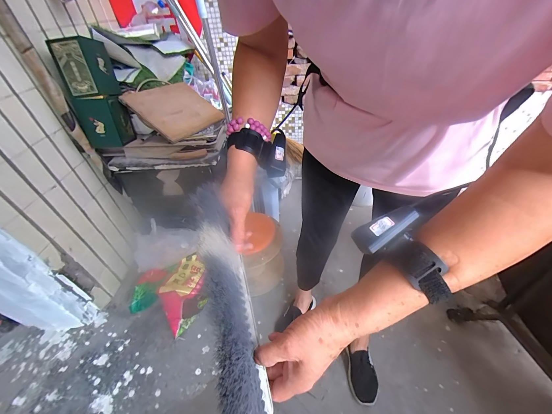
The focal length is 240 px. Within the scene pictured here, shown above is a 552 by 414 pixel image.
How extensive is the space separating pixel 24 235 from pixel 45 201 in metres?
0.141

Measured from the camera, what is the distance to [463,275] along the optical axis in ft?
0.716

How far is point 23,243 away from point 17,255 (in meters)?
0.039

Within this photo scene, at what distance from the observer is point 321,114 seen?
44.1 cm

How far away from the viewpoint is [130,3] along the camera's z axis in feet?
3.846

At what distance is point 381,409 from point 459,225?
890 mm

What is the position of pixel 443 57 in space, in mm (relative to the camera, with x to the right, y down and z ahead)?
(145, -130, 207)

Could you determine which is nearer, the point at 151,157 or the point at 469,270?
the point at 469,270

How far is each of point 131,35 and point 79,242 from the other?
2.994ft

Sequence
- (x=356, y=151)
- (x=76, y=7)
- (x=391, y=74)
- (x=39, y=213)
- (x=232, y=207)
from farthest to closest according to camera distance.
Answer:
(x=76, y=7) > (x=39, y=213) > (x=356, y=151) > (x=232, y=207) > (x=391, y=74)

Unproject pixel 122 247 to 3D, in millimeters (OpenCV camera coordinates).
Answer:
(-786, 208, 1221)

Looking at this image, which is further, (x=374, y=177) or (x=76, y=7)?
(x=76, y=7)

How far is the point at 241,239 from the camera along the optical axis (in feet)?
1.062

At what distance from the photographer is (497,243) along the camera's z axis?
0.207 meters

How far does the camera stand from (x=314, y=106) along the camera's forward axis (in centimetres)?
46.1

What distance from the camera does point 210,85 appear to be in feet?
4.093

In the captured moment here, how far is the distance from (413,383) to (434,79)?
1.031 meters

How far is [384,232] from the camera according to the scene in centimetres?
25.8

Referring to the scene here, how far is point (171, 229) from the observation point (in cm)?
123.0

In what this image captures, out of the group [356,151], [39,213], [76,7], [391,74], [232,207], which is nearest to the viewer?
[391,74]

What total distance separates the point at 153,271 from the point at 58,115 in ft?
2.319

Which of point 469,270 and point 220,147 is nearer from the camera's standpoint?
point 469,270

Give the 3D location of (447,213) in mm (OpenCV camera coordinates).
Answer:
(178, 7, 247)
